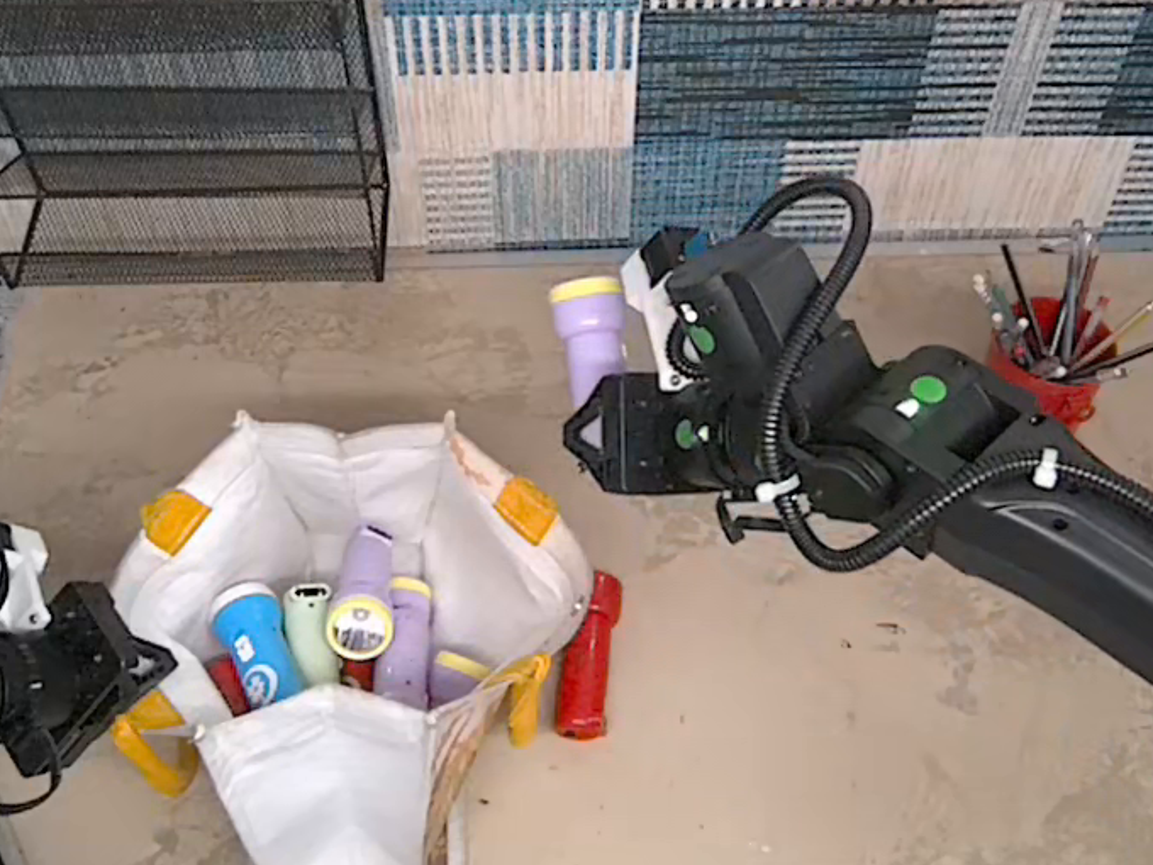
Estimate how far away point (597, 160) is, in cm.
119.8
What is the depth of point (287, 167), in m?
1.181
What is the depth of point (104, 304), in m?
1.202
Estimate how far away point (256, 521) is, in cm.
86.6
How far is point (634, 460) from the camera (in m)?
0.687
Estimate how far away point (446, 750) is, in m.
0.797
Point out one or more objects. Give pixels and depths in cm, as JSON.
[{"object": "black wire mesh shelf", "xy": [112, 109], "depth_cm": 113.2}]
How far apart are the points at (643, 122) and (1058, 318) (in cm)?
39.2
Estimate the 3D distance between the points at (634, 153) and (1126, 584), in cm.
77.1
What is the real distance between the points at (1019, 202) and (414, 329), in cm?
59.5
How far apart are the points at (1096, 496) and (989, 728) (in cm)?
48.2
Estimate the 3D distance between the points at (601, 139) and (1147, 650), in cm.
77.5
